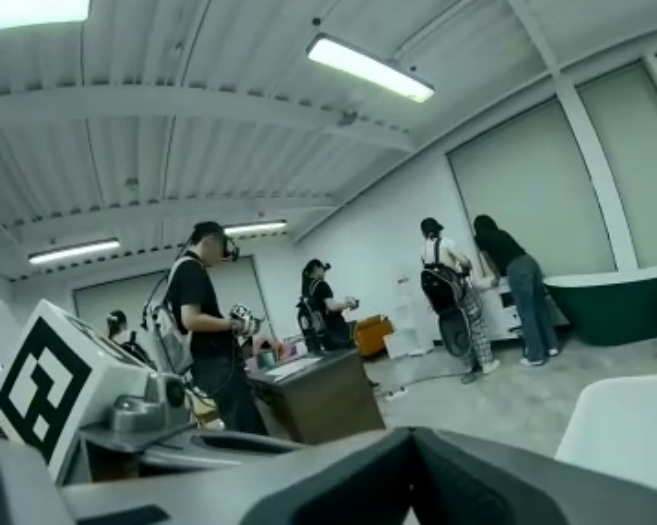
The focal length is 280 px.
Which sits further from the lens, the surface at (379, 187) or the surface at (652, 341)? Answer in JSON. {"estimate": "surface at (379, 187)"}
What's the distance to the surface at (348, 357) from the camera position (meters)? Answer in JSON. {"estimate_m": 1.51}
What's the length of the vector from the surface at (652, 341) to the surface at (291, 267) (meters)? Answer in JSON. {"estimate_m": 5.45}
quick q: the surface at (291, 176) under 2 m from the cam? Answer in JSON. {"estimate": false}
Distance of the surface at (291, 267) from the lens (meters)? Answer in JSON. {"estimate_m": 5.51}
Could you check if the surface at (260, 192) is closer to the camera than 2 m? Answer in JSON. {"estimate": false}
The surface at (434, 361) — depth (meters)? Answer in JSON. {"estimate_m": 3.16}
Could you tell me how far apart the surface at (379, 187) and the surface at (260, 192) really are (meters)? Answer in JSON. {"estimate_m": 1.87}
